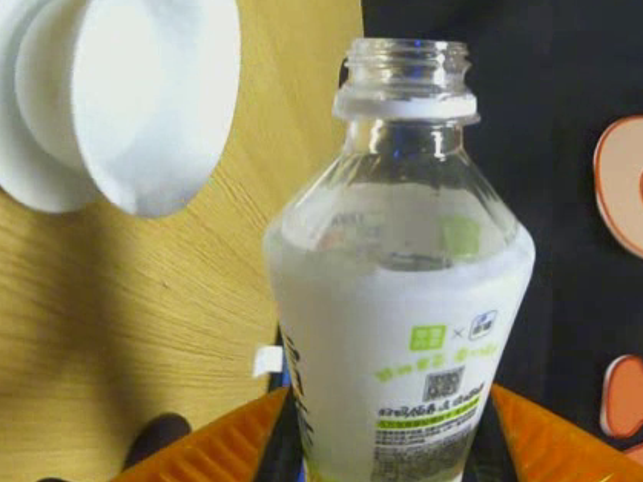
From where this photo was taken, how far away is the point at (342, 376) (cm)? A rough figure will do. 9 cm
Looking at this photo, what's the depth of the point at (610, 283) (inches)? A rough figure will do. 20 in
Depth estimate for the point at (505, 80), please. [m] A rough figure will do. 0.63 m
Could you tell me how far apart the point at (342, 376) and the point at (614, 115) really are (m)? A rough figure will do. 0.68 m
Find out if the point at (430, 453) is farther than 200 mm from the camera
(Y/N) N
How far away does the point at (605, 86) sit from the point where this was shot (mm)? 601 mm
